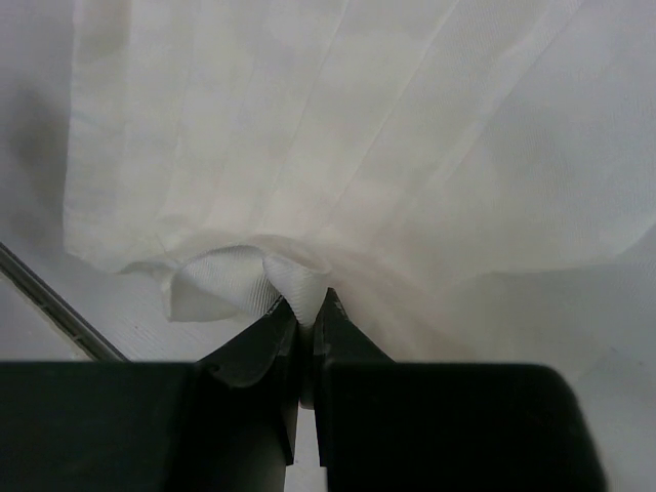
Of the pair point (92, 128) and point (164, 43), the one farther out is point (92, 128).
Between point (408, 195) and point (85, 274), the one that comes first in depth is point (408, 195).
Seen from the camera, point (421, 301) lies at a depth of 22.2 centimetres.
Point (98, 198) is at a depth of 32.5 centimetres.
